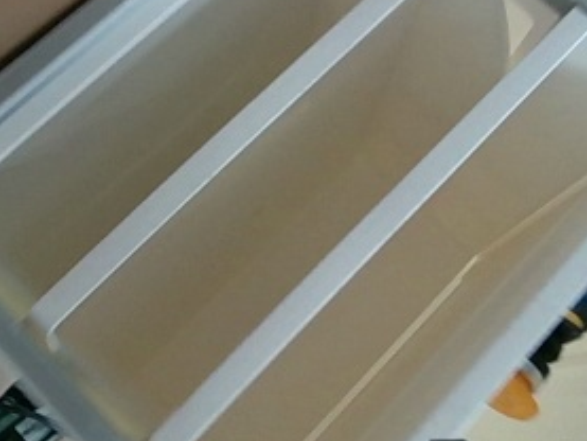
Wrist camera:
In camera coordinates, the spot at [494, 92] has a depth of 33 cm.
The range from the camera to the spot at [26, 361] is 30 cm.
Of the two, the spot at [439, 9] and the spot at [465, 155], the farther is the spot at [439, 9].
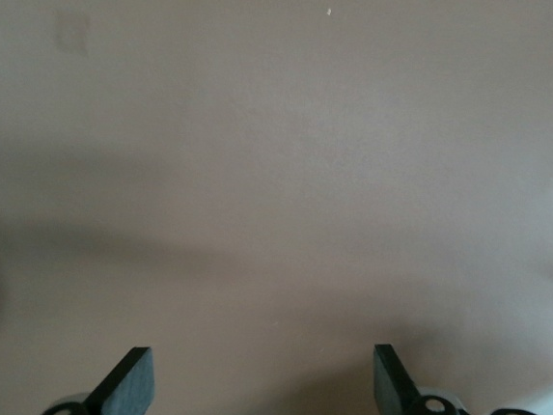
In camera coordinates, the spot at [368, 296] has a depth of 39 cm.
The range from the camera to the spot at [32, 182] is 31 cm.
